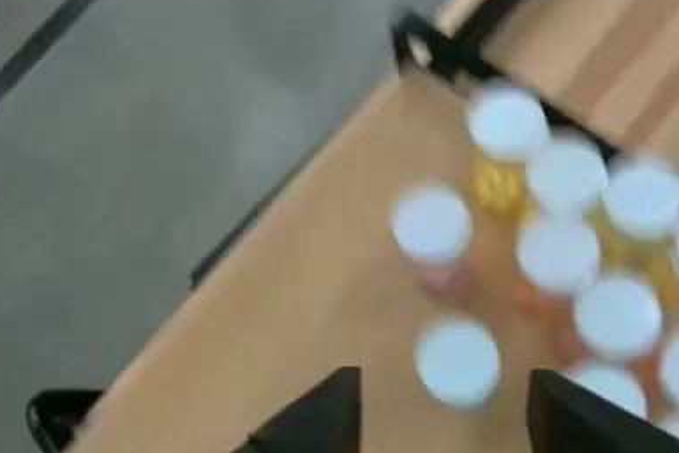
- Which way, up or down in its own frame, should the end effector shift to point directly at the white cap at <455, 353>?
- It's down in the gripper's frame.
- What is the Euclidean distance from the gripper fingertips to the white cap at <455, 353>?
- Distance is 70 mm.
